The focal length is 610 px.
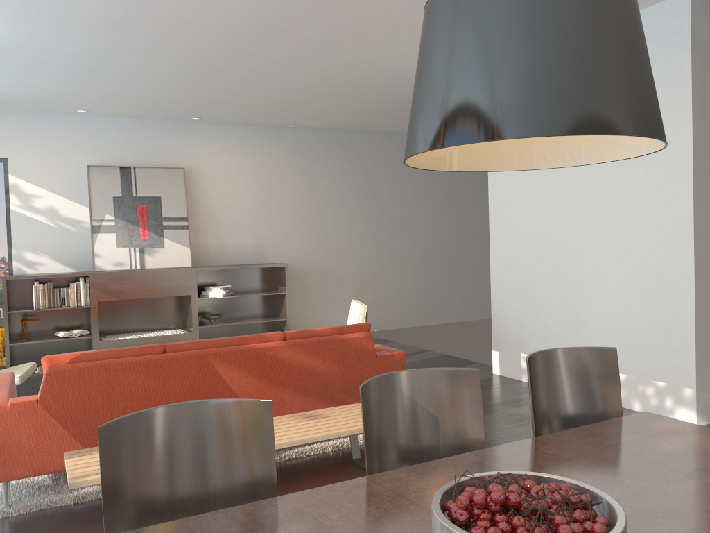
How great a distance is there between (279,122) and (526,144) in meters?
7.38

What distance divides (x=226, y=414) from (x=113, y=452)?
0.33 metres

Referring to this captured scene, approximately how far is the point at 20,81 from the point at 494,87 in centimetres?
639

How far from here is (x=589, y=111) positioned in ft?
3.68

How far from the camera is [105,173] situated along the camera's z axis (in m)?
7.79

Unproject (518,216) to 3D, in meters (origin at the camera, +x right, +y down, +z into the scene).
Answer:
(1.61, -0.44, 6.04)

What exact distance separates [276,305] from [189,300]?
1368 mm

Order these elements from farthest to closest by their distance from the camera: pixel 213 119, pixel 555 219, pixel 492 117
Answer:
1. pixel 213 119
2. pixel 555 219
3. pixel 492 117

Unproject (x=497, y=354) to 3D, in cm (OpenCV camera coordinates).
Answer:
(148, 97, 640)

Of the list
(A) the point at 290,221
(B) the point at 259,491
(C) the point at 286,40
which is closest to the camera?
(B) the point at 259,491

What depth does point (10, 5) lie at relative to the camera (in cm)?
430

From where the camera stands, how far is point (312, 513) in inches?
63.7

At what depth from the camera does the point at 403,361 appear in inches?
173

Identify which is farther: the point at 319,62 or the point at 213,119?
the point at 213,119

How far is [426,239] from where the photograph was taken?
404 inches

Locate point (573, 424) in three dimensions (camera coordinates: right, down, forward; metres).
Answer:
(0.88, 0.65, 2.46)

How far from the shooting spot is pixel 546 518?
137 cm

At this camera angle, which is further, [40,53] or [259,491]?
[40,53]

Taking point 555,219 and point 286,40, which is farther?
point 555,219

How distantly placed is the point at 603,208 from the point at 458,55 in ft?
14.3

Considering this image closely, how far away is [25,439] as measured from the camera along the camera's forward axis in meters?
3.32

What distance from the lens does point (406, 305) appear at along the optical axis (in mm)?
10087

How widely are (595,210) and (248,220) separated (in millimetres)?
5089
